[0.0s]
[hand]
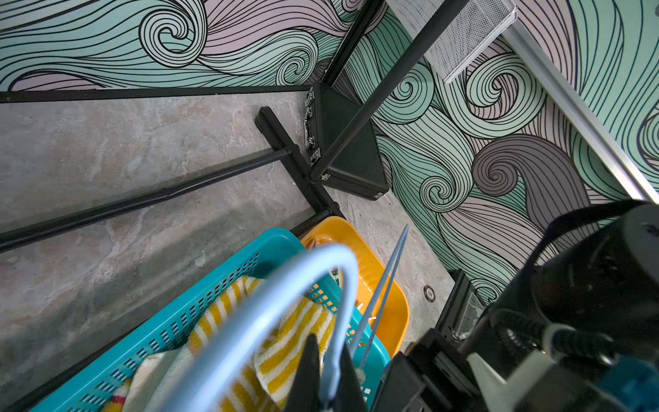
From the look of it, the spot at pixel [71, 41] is 34.6 cm from the camera.
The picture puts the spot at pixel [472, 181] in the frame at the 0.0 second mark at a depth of 63.9 cm.
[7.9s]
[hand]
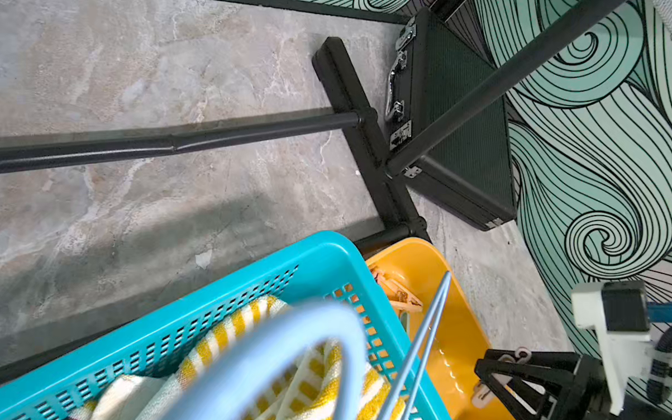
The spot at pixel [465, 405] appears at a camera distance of 46.3 cm.
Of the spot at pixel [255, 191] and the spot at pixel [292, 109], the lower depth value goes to the spot at pixel [255, 191].
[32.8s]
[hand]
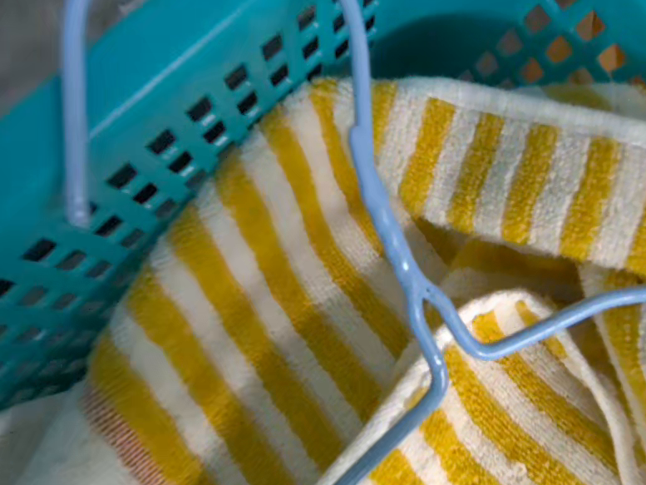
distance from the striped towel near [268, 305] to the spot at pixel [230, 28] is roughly 7.0 cm
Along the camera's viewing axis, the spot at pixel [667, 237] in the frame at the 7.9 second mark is 60.3 cm out.
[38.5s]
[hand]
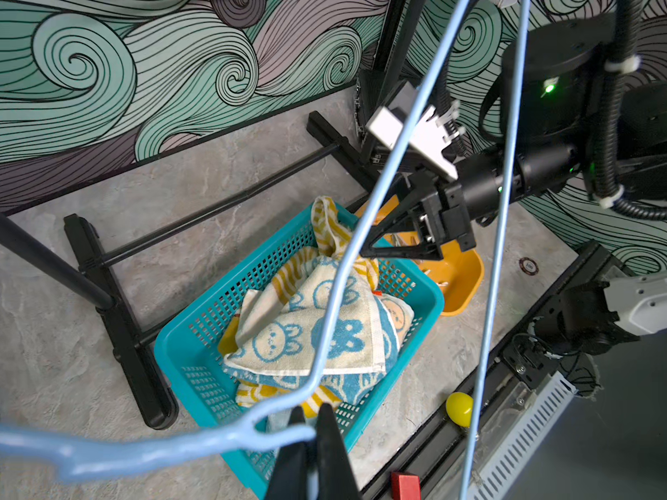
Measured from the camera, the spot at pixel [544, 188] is 26.6 cm away.
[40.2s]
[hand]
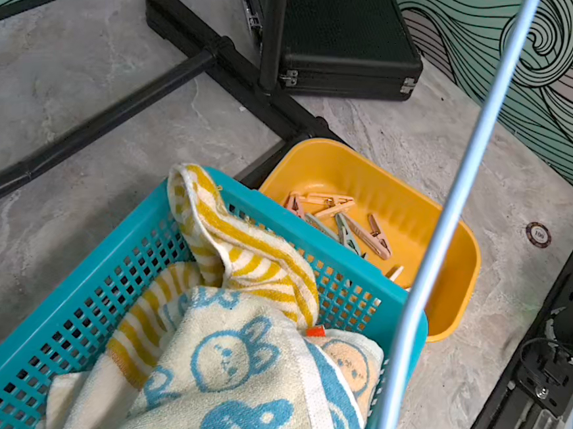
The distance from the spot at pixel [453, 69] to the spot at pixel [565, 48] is 19.0 cm.
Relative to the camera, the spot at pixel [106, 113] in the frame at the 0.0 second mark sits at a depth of 38.3 cm.
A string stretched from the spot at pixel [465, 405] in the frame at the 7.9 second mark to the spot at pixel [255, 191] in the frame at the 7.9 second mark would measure 35.9 cm.
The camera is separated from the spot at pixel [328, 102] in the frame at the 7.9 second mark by 54.7 cm.
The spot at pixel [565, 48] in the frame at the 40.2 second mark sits 64.5 cm from the camera.
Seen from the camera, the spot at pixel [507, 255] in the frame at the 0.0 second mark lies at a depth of 64.7 cm.
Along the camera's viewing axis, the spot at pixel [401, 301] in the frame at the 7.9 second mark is 46.3 cm out.
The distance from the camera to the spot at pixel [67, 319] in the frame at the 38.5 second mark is 42.3 cm.
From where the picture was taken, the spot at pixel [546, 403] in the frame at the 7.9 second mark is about 32.8 cm away.
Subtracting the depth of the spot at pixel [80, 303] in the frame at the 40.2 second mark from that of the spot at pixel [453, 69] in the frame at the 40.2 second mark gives 42.2 cm.
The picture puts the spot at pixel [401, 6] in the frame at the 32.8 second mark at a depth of 16.6 cm.
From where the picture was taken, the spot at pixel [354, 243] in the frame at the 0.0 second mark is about 48.7 cm away.
